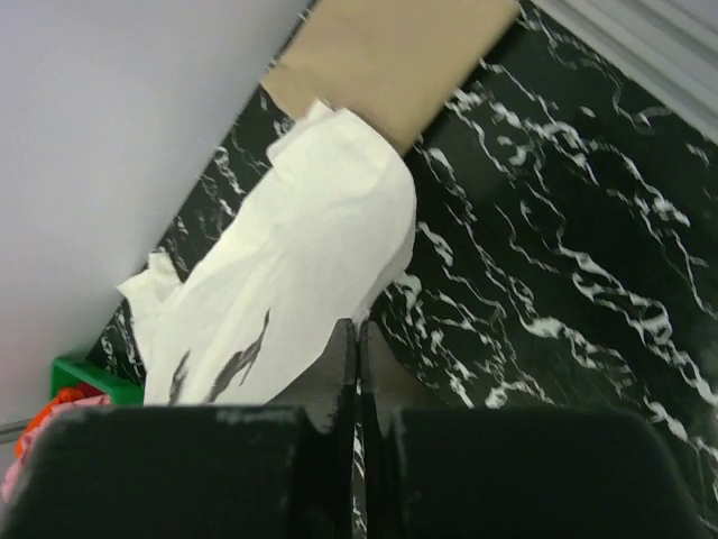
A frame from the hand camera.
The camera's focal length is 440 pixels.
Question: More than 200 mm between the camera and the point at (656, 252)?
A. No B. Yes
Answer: B. Yes

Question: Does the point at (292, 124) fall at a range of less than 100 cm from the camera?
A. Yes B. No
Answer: A. Yes

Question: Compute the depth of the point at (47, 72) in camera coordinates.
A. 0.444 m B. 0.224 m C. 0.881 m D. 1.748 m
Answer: A. 0.444 m

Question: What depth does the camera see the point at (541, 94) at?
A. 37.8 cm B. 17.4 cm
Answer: A. 37.8 cm

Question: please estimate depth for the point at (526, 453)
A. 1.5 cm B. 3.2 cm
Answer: B. 3.2 cm

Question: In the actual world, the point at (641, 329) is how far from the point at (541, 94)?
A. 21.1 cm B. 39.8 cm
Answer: A. 21.1 cm

